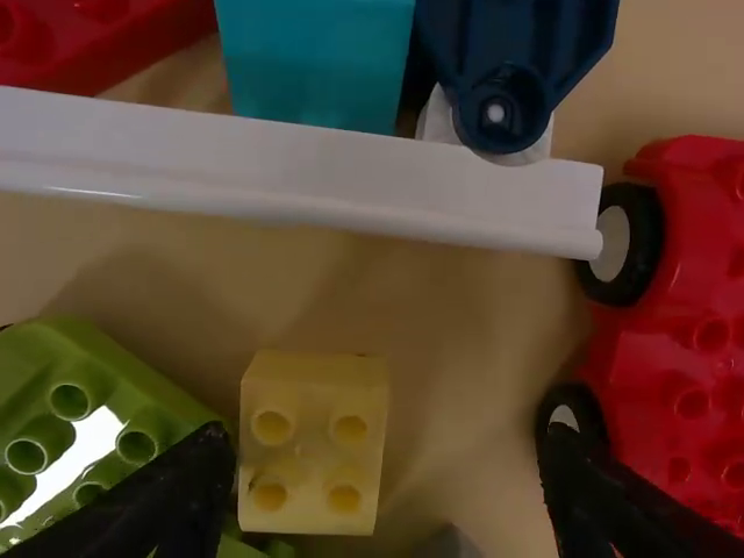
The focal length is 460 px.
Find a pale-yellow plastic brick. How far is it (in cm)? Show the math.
Pixel: (314, 409)
Endpoints: (308, 532), (316, 354)
Apparent size = √((316 − 308)² + (532 − 354)²) = 178 px
Actual size ≈ 4.1 cm
Distance = focal length × actual size / apparent size = 460 × 4.1 / 178 = 10.6 cm
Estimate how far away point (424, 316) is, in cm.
11.7
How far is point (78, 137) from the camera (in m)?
0.068
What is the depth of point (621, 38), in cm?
10.5
